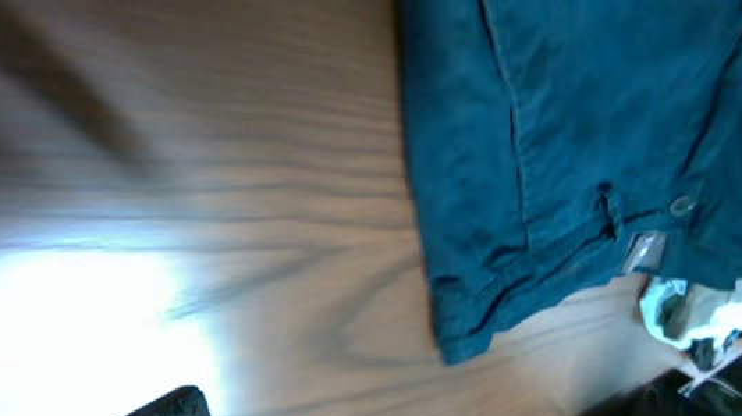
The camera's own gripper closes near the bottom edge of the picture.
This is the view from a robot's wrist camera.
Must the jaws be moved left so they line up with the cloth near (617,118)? No.
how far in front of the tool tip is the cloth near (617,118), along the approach 0.19 m or so.
